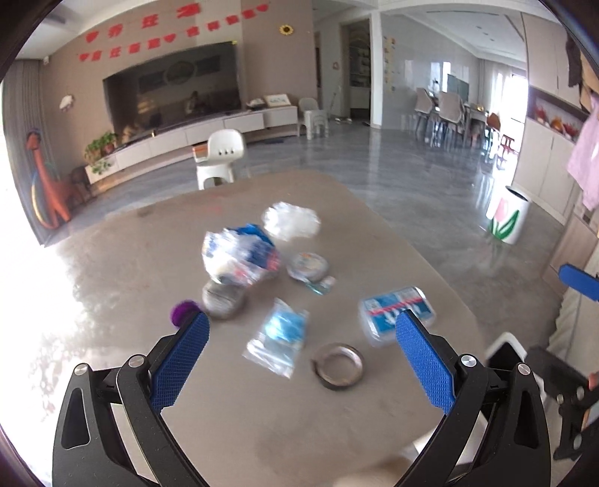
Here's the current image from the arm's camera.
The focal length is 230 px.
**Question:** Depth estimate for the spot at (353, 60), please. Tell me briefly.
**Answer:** Approximately 328.6 cm.

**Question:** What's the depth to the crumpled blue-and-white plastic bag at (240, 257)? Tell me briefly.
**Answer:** Close to 25.2 cm.

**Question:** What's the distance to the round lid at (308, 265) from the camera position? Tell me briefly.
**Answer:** About 32.6 cm from the camera.

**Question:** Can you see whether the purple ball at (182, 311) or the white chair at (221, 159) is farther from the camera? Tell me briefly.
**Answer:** The farther one is the white chair.

